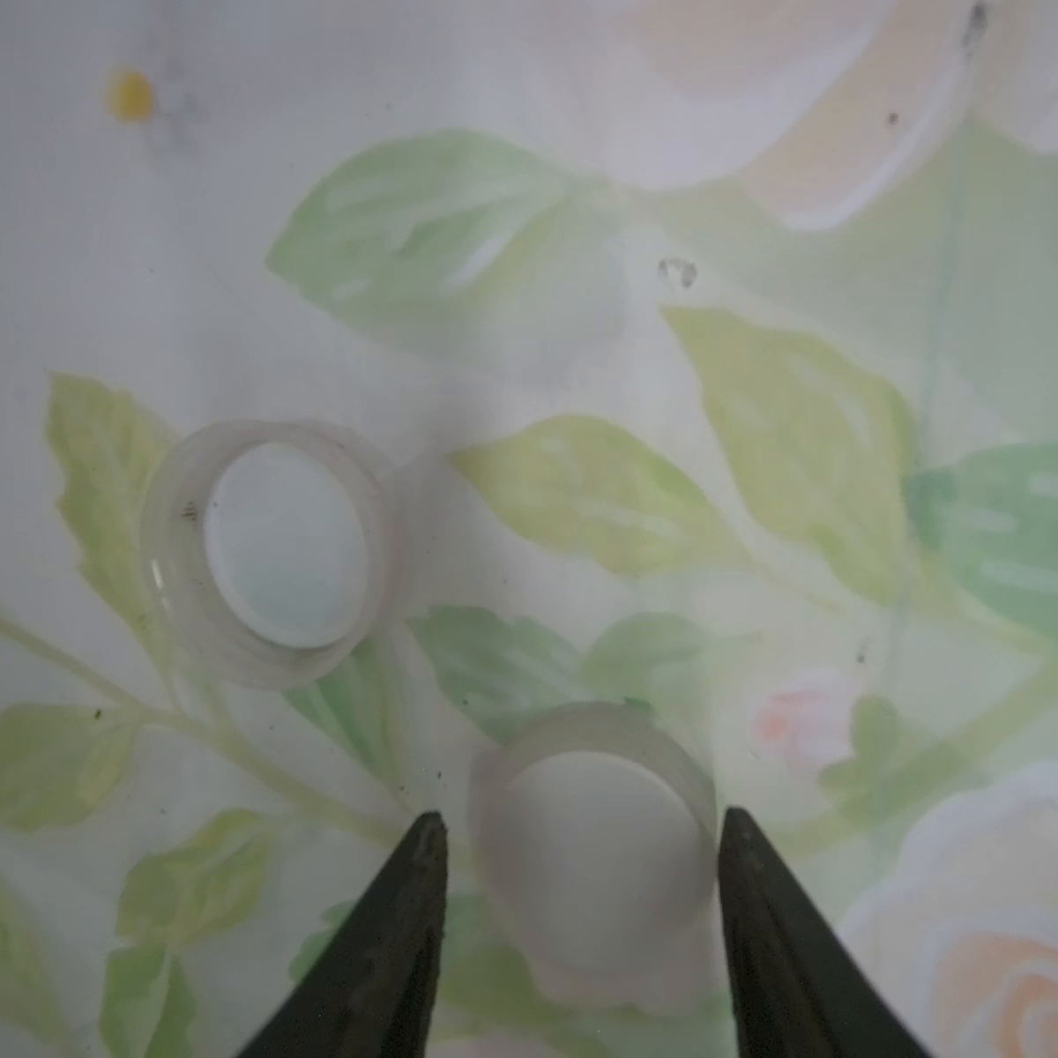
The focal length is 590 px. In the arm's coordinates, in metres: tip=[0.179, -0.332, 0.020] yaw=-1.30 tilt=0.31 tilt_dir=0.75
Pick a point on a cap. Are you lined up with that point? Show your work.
Cap: pixel (602, 878)
Where the gripper would land: (589, 847)
Offset right in the picture ≈ 0.002 m
Offset up in the picture ≈ -0.004 m
Picture right, in the arm's axes = (cos(yaw), sin(yaw)) = (cos(-1.30), sin(-1.30)) = (0.267, -0.964)
Picture up, in the arm's axes = (-sin(yaw), cos(yaw)) = (0.964, 0.267)
Move = offset right × picture right + offset up × picture up = 0.002 × (0.267, -0.964) + (-0.004) × (0.964, 0.267) = (-0.003, -0.003) m
New position = tip + move = (0.179, -0.332) + (-0.003, -0.003) = (0.176, -0.335) m
Distance to move = √((-0.003)² + (-0.003)²) = 0.004 m
Lined up (within 0.02 m)? 0.004 < 0.02, so yes
